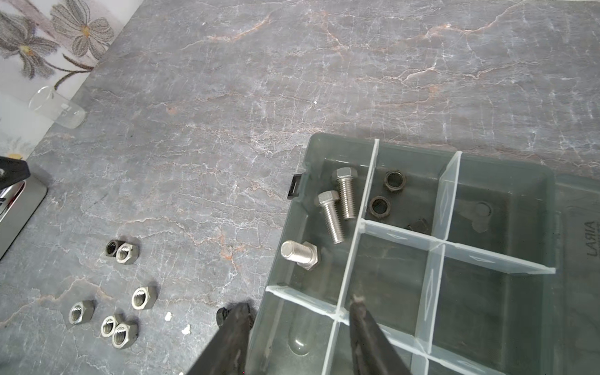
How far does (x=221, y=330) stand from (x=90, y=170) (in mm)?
464

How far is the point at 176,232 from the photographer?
1.001 ft

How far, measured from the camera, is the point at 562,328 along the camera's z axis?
0.608ft

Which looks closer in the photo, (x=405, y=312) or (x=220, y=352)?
(x=220, y=352)

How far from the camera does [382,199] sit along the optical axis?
9.28 inches

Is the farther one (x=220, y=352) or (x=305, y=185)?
(x=305, y=185)

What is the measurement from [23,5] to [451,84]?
711 millimetres

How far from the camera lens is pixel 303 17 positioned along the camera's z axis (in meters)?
0.372

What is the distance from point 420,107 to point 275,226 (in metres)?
0.211

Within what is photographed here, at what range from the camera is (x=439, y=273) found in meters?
0.170

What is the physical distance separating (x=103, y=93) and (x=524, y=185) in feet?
2.165

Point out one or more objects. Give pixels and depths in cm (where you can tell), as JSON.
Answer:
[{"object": "lid", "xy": [588, 253]}, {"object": "divider", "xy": [355, 235], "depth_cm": 19.2}]

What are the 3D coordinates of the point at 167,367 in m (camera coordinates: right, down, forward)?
(-0.146, 0.184, 0.253)

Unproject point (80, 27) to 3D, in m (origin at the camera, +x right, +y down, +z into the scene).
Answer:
(-0.462, -0.313, 0.474)

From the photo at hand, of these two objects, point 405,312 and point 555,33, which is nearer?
point 405,312

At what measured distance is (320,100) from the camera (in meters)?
0.312

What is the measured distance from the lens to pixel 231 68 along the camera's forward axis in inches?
14.89

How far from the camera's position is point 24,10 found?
40.6 cm
